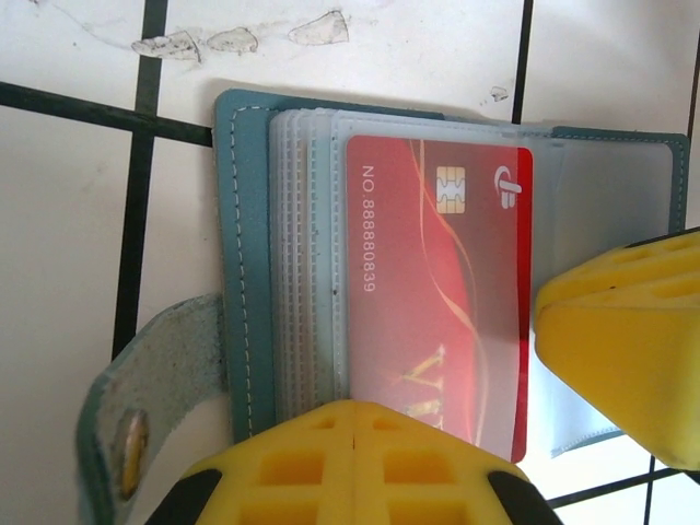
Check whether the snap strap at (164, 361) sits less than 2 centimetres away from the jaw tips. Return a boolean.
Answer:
False
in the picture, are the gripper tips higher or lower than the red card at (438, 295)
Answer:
The gripper tips are lower in the picture.
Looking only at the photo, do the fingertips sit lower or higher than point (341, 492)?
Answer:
In the photo, the fingertips appear higher than point (341, 492).
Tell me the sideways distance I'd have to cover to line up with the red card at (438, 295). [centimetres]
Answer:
From here, 2.0 centimetres to the right.
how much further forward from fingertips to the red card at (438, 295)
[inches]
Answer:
Roughly 0.8 inches.
